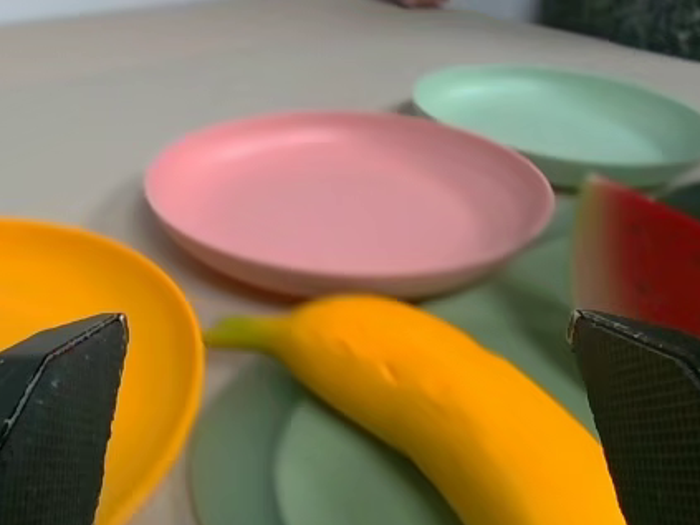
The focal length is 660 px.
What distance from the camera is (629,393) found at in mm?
89

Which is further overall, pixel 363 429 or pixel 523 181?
pixel 523 181

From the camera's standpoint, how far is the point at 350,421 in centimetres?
20.4

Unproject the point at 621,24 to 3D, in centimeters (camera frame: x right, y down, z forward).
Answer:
(35.5, -31.4, 89.2)

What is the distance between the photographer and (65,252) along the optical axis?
259 mm

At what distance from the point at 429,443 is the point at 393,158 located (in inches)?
9.67

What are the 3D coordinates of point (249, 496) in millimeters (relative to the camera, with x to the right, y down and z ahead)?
(-28, 65, 177)

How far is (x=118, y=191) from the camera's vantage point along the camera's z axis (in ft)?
1.117

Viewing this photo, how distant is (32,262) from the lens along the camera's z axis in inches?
10.23

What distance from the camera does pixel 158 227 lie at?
0.308 meters

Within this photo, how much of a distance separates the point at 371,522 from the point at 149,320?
10.7cm

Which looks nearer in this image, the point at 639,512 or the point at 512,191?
the point at 639,512

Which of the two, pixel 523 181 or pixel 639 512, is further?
pixel 523 181

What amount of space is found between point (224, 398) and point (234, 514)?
0.148ft

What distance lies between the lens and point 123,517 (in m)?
0.158

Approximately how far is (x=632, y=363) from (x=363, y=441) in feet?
0.403

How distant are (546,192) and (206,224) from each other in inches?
6.40

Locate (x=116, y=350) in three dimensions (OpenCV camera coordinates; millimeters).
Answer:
(-35, 13, 94)

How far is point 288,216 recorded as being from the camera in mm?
325

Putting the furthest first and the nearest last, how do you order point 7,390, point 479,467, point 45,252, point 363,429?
point 45,252 → point 363,429 → point 479,467 → point 7,390

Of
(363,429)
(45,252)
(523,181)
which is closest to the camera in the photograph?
(363,429)

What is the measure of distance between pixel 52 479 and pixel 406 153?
0.338 m

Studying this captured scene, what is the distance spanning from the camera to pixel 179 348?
8.41 inches
